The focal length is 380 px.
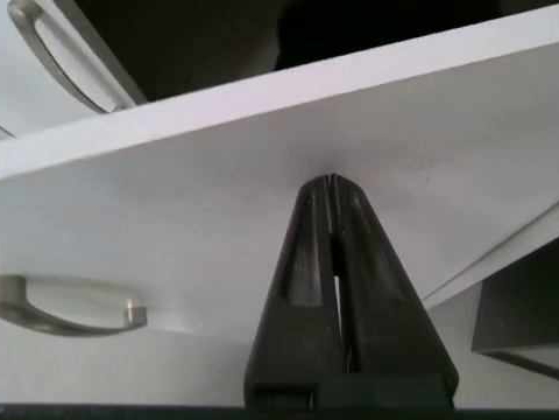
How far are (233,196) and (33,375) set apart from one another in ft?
3.738

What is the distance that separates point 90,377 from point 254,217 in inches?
39.95

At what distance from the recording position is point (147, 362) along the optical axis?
953mm

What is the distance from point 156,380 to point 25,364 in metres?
0.375

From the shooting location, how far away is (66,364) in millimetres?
999

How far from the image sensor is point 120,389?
0.949 m

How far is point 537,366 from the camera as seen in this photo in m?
0.753

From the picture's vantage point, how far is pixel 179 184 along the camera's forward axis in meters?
0.140

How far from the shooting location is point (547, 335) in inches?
19.81

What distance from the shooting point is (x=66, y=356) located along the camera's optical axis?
1.007 metres

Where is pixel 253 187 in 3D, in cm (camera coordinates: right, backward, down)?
(-1.0, -14.7, -0.9)

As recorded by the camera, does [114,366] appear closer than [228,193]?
No

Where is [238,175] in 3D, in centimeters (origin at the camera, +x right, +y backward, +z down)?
(-1.5, -13.8, -1.2)

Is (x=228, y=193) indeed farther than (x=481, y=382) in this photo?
No

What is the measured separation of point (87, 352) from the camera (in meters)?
0.996

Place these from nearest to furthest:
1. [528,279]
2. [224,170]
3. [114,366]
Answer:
[224,170] → [528,279] → [114,366]

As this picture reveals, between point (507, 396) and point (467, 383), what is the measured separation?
79 mm

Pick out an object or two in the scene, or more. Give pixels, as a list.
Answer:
- handle (56, 323)
